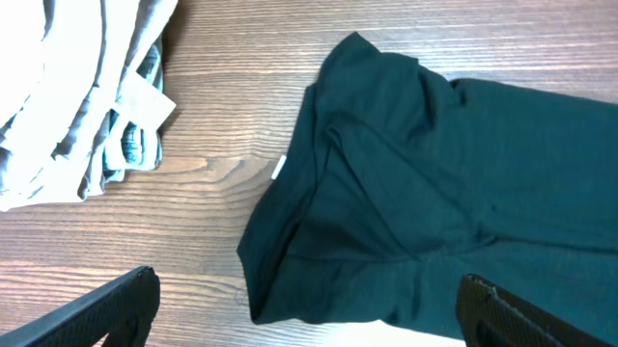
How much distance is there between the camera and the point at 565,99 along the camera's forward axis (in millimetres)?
294

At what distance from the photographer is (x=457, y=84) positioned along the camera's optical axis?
0.987 ft

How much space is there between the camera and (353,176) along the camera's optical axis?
31.0cm

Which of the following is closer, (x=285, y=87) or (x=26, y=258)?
(x=285, y=87)

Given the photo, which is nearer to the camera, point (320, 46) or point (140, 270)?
point (140, 270)

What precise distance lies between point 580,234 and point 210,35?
41.6cm

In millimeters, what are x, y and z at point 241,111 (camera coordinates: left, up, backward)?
(70, 65, -322)

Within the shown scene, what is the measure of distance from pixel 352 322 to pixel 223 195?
0.182m

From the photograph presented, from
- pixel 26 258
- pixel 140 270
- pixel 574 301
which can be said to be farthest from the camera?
pixel 26 258

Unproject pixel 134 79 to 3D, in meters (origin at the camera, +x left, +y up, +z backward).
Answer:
(0.151, 0.082, -0.269)

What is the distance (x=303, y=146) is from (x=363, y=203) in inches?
3.23

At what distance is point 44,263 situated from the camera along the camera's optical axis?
1.118ft

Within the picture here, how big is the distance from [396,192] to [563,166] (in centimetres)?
16.0

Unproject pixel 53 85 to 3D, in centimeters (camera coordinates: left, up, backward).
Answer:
(19.8, 6.9, -24.0)

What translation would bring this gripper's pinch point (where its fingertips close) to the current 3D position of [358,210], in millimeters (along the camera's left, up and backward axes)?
(-49, -1, -213)

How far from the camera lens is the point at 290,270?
31.2 cm

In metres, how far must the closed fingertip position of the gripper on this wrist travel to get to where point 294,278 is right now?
0.227

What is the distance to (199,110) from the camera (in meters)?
0.326

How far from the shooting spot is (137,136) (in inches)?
11.69

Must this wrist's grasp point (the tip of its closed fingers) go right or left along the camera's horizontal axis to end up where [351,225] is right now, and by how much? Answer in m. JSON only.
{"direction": "right", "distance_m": 0.042}

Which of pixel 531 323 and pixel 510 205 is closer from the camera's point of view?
pixel 531 323

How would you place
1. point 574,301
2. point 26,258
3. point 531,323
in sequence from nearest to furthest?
point 531,323
point 574,301
point 26,258

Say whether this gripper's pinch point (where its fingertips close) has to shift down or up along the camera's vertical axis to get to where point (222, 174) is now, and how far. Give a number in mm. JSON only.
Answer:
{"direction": "up", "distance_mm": 34}

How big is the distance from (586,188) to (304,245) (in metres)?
0.274

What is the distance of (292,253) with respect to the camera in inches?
12.28

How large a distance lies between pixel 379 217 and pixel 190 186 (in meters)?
0.195

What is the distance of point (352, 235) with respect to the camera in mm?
309
